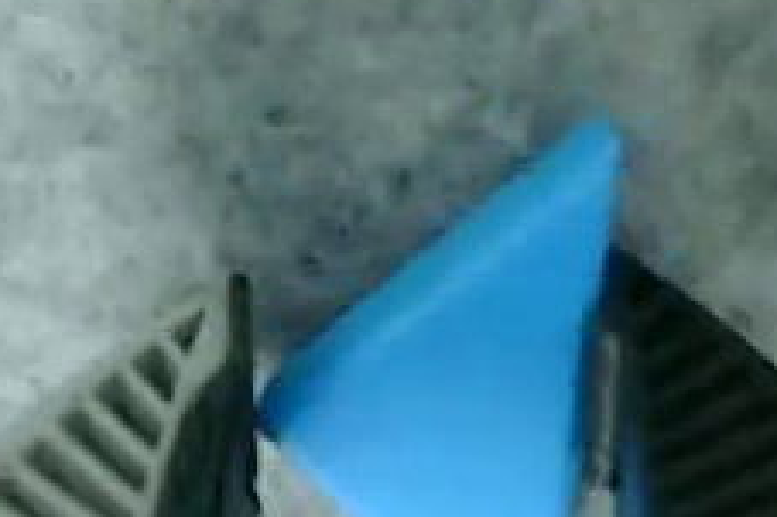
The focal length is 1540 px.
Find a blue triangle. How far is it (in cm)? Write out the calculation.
Location: (467, 409)
Edge pixels: (281, 363), (590, 407)
Size in pixels = √((590 − 281)² + (407 − 363)²) = 312 px
Real size ≈ 2.4 cm
Distance = focal length × real size ÷ size in pixels = 1540 × 2.4 ÷ 312 = 11.8 cm
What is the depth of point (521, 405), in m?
0.118
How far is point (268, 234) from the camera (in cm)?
12.2
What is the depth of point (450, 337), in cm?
11.6
